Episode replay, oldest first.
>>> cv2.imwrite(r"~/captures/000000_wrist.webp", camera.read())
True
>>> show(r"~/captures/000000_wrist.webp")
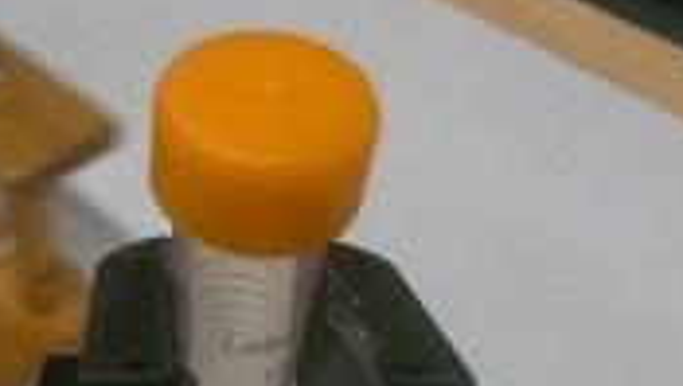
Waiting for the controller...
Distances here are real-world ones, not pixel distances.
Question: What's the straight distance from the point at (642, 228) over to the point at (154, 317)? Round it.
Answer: The point at (154, 317) lies at a distance from the point at (642, 228) of about 30 centimeters.

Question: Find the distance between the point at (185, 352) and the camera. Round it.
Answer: The point at (185, 352) appears at a camera distance of 9 centimeters.

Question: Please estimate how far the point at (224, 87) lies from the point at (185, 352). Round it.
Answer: The direct distance between the point at (224, 87) and the point at (185, 352) works out to 3 centimeters.

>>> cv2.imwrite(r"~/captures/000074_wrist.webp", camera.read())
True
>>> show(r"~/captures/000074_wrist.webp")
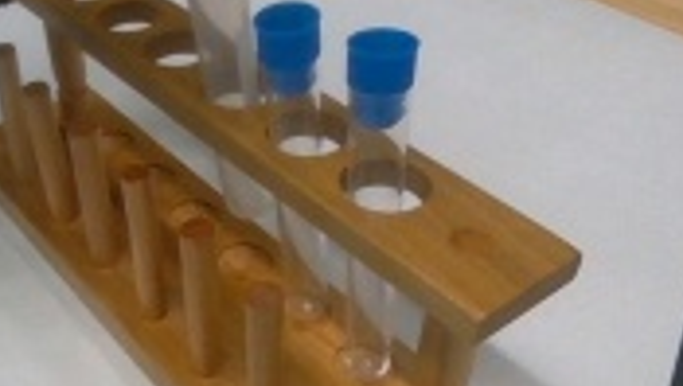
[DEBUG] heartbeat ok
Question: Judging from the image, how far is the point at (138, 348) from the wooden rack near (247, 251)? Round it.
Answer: A string stretched from the point at (138, 348) to the wooden rack near (247, 251) would measure 6 centimeters.

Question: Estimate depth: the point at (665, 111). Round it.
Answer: The photo places the point at (665, 111) at a depth of 42 centimeters.

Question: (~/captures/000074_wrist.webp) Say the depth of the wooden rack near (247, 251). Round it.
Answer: As far as I can tell, the wooden rack near (247, 251) is 30 centimeters from the camera.

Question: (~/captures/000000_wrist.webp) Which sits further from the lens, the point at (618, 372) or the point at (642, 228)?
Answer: Ranking the point at (642, 228) and the point at (618, 372) by depth, the farther comes out as the point at (642, 228).

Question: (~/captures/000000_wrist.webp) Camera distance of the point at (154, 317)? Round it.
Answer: The estimated depth of the point at (154, 317) from the camera is 8 centimeters.

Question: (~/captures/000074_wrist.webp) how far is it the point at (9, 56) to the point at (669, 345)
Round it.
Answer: The straight-line distance between the point at (9, 56) and the point at (669, 345) is 24 centimeters.

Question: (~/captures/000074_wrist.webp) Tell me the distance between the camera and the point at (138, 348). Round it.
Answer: The point at (138, 348) sits 27 centimeters from the camera.

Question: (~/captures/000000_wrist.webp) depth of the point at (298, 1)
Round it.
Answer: The camera sees the point at (298, 1) at a depth of 43 centimeters.

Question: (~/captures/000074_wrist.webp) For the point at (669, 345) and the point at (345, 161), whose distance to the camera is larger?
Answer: Of the point at (669, 345) and the point at (345, 161), the one farther from the camera is the point at (669, 345).

